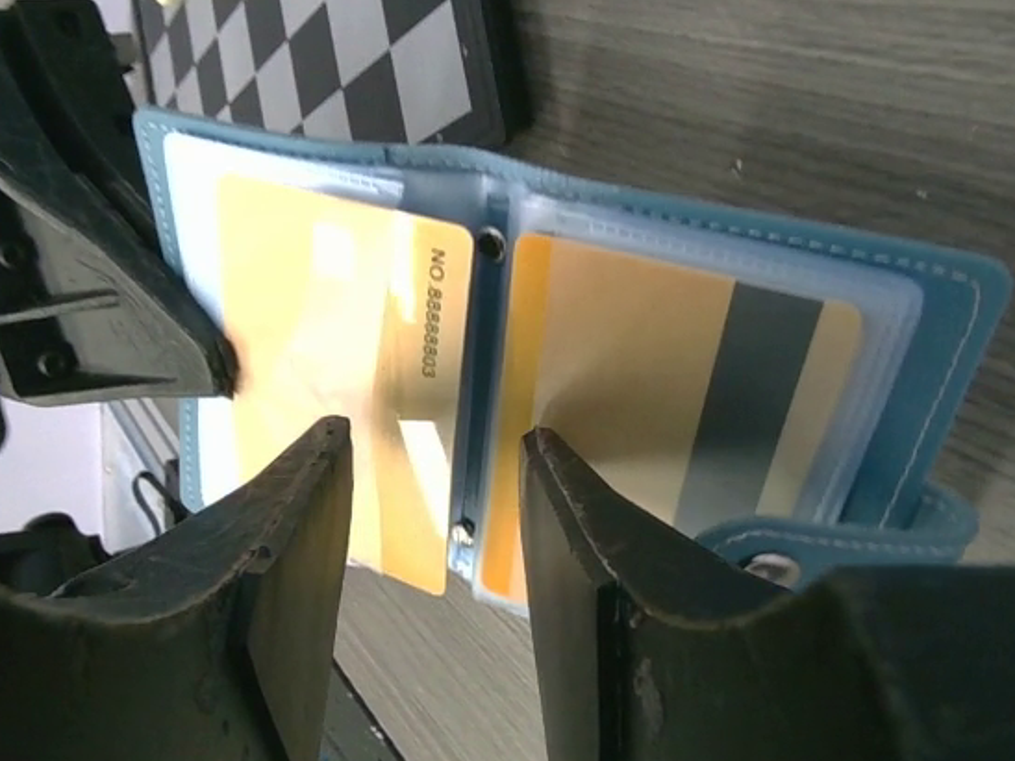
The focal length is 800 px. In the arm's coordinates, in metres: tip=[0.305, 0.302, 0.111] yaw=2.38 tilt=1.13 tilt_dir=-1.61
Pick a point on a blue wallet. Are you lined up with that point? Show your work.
Blue wallet: pixel (814, 326)
Going straight down, the gripper lands at: (449, 431)
Error right in the picture ≈ 0.056 m
Error up in the picture ≈ 0.023 m
Picture right, in the arm's axes = (cos(yaw), sin(yaw)) = (cos(2.38), sin(2.38)) = (-0.724, 0.690)
Picture up, in the arm's axes = (-sin(yaw), cos(yaw)) = (-0.690, -0.724)
Move = error right × picture right + error up × picture up = 0.056 × (-0.724, 0.690) + 0.023 × (-0.690, -0.724) = (-0.056, 0.022) m
Goal = tip + move = (0.305, 0.302) + (-0.056, 0.022) = (0.249, 0.324) m
Length of the move = √((-0.056)² + 0.022²) = 0.060 m
Lined up (within 0.02 m)? 0.060 ≥ 0.02, so no
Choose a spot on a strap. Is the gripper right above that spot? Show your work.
Strap: pixel (754, 539)
Going straight down, the gripper lands at: (449, 431)
Error right in the picture ≈ 0.056 m
Error up in the picture ≈ -0.008 m
Picture right, in the arm's axes = (cos(yaw), sin(yaw)) = (cos(2.38), sin(2.38)) = (-0.724, 0.690)
Picture up, in the arm's axes = (-sin(yaw), cos(yaw)) = (-0.690, -0.724)
Move = error right × picture right + error up × picture up = 0.056 × (-0.724, 0.690) + (-0.008) × (-0.690, -0.724) = (-0.035, 0.044) m
Goal = tip + move = (0.305, 0.302) + (-0.035, 0.044) = (0.270, 0.346) m
Length of the move = √((-0.035)² + 0.044²) = 0.056 m
Lined up (within 0.02 m)? 0.056 ≥ 0.02, so no
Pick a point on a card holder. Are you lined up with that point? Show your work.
Card holder: pixel (923, 293)
Going straight down, the gripper lands at: (449, 431)
Error right in the picture ≈ 0.069 m
Error up in the picture ≈ 0.029 m
Picture right, in the arm's axes = (cos(yaw), sin(yaw)) = (cos(2.38), sin(2.38)) = (-0.724, 0.690)
Picture up, in the arm's axes = (-sin(yaw), cos(yaw)) = (-0.690, -0.724)
Move = error right × picture right + error up × picture up = 0.069 × (-0.724, 0.690) + 0.029 × (-0.690, -0.724) = (-0.070, 0.027) m
Goal = tip + move = (0.305, 0.302) + (-0.070, 0.027) = (0.235, 0.329) m
Length of the move = √((-0.070)² + 0.027²) = 0.075 m
Lined up (within 0.02 m)? 0.075 ≥ 0.02, so no
